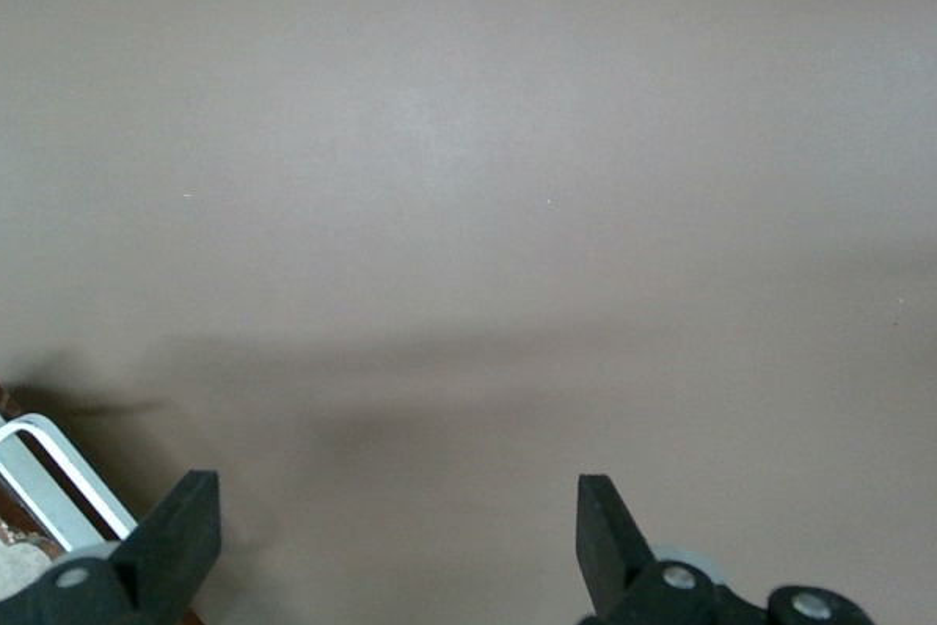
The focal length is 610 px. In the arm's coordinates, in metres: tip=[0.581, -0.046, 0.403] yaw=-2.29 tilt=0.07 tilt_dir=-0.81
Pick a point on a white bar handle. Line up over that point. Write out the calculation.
White bar handle: at (47, 476)
Where the gripper would land: (421, 272)
Error right in the picture ~ -0.254 m
Error up in the picture ~ -0.118 m
Picture right, in the arm's axes = (cos(yaw), sin(yaw)) = (cos(-2.29), sin(-2.29)) = (-0.659, -0.752)
Picture up, in the arm's axes = (-sin(yaw), cos(yaw)) = (0.752, -0.659)
Move = error right * picture right + error up * picture up = -0.254 * (-0.659, -0.752) + (-0.118) * (0.752, -0.659) = (0.079, 0.269) m
Target = tip + move = (0.581, -0.046) + (0.079, 0.269) = (0.660, 0.223) m
Distance to move = sqrt(0.079**2 + 0.269**2) = 0.280 m
Lined up to begin with (within 0.02 m)? 0.280 >= 0.02, so no
